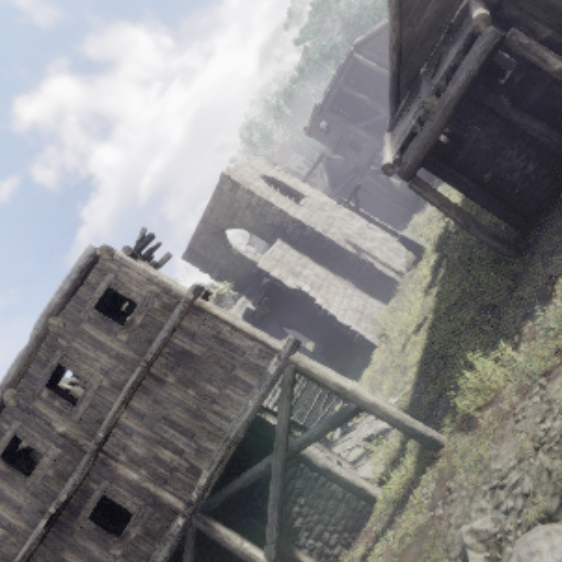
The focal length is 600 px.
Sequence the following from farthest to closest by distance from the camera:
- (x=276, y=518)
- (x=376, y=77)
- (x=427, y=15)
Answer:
1. (x=376, y=77)
2. (x=427, y=15)
3. (x=276, y=518)

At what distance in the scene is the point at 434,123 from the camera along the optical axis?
54.0 feet

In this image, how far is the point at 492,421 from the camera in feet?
42.7

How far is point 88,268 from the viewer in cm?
1540

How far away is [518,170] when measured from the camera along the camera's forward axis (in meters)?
18.4

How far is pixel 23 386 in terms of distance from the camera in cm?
1496

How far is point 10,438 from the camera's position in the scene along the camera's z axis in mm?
14713

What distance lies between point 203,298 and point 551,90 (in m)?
11.3

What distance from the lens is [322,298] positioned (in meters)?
29.4

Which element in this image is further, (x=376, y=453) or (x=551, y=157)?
(x=376, y=453)

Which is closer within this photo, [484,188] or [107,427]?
[107,427]

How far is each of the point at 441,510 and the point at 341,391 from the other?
367 cm

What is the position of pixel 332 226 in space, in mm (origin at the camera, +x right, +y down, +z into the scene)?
(2855, -3086, 34169)

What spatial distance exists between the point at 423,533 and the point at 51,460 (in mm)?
9062

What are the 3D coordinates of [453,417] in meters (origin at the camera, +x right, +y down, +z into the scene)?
(4.33, 3.48, 15.19)

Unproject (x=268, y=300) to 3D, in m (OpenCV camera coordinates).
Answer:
(-0.73, 1.13, 33.33)

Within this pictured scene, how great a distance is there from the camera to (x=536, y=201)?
18.7 m

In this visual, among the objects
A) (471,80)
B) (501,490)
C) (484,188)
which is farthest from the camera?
(484,188)

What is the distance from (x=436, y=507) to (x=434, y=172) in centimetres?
1049

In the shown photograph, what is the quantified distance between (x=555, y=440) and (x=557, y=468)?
2.01ft

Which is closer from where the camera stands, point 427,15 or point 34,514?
point 34,514

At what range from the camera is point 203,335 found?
1524 centimetres

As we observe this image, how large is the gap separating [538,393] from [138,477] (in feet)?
30.9
